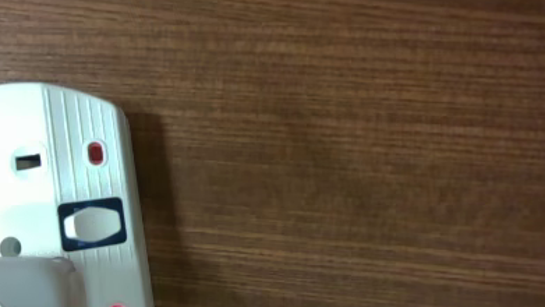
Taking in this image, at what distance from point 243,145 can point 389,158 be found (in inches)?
2.08

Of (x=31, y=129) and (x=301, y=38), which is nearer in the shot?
(x=31, y=129)

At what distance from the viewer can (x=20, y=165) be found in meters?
0.138

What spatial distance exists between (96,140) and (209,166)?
0.136 feet

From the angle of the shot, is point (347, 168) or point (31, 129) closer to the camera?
point (31, 129)

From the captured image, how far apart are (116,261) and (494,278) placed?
0.130 meters

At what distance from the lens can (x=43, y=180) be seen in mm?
137

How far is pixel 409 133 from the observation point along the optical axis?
0.564 feet

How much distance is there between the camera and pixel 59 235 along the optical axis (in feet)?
0.439

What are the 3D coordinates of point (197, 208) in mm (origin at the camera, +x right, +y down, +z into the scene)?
(-28, 20, 162)

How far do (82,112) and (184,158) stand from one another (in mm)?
39

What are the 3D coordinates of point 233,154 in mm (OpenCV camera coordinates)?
(-15, 0, 166)

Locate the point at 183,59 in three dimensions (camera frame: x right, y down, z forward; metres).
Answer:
(-0.034, -0.035, 0.171)

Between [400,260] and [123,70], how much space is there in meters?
0.123

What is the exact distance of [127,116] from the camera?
6.53 inches

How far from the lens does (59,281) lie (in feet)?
0.370

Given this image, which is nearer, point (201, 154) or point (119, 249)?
point (119, 249)

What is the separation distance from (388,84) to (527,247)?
75mm

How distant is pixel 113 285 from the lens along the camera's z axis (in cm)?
13.6

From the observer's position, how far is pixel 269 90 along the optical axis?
0.171 meters

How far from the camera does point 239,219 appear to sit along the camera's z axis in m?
0.162
